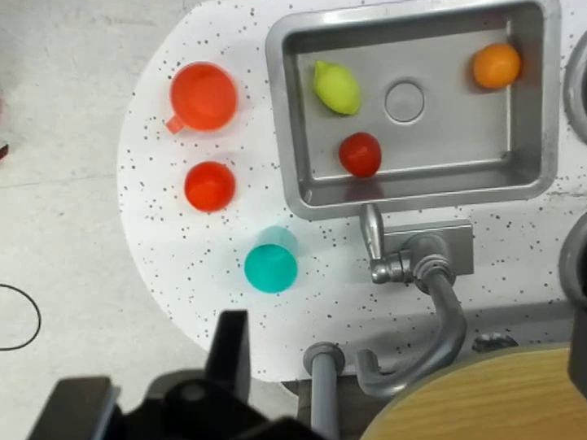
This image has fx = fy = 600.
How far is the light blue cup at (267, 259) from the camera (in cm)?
52.9
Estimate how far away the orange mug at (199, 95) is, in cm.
48.4
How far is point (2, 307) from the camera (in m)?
1.239
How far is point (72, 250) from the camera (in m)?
1.189
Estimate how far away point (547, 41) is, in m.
0.509
